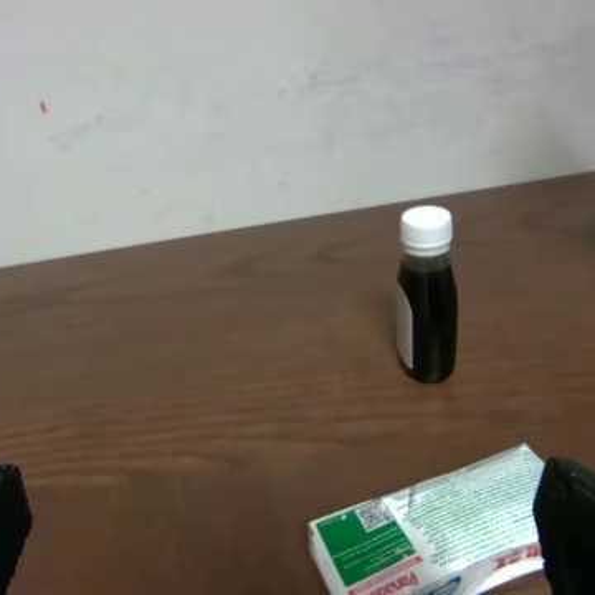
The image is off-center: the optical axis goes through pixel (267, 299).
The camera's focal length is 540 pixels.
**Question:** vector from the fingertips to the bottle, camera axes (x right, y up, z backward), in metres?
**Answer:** 0.099, 0.031, -0.234

